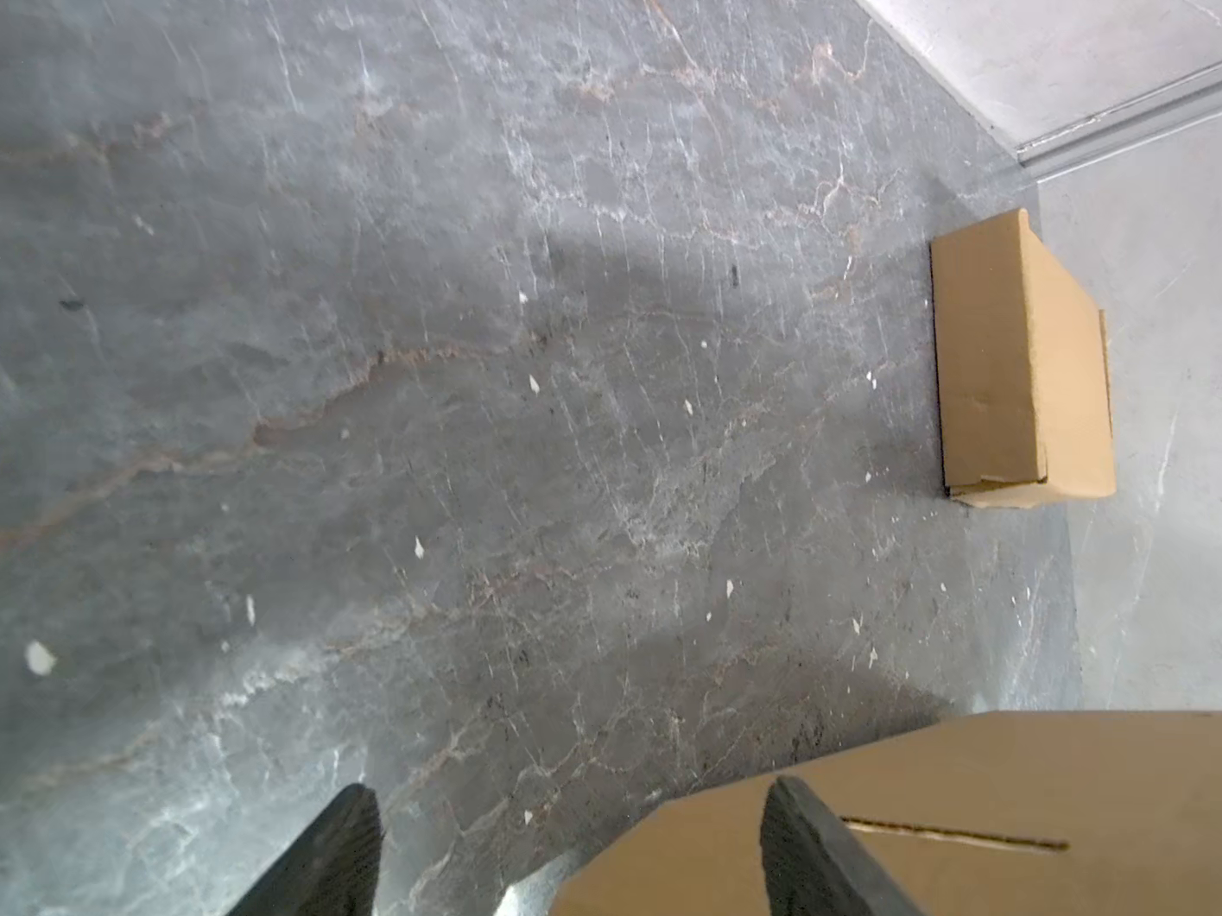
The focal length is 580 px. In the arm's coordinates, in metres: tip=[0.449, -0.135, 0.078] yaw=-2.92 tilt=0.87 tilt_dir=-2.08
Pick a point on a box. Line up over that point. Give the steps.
Box: at (1020, 325)
Where the gripper would land: (406, 743)
Gap right in the picture: about 0.365 m
Gap up in the picture: about 0.179 m
Picture right, in the arm's axes = (cos(yaw), sin(yaw)) = (cos(-2.92), sin(-2.92)) = (-0.976, -0.220)
Picture up, in the arm's axes = (-sin(yaw), cos(yaw)) = (0.220, -0.976)
Move = gap right * picture right + gap up * picture up = 0.365 * (-0.976, -0.220) + 0.179 * (0.220, -0.976) = (-0.317, -0.255) m
Goal = tip + move = (0.449, -0.135) + (-0.317, -0.255) = (0.132, -0.390) m
Distance to move = sqrt((-0.317)^2 + (-0.255)^2) = 0.407 m
Already lined up (within 0.02 m)? 0.407 >= 0.02, so no
